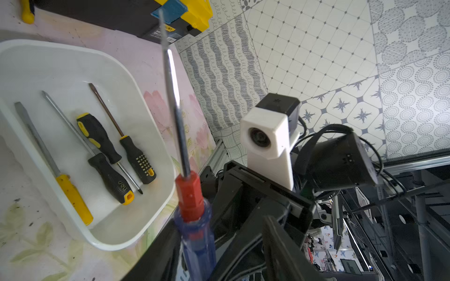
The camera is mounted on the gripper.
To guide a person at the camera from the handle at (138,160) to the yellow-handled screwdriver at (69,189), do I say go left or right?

left

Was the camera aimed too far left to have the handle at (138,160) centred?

no

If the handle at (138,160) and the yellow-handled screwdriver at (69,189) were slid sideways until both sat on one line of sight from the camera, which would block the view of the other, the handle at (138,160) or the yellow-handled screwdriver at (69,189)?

the yellow-handled screwdriver

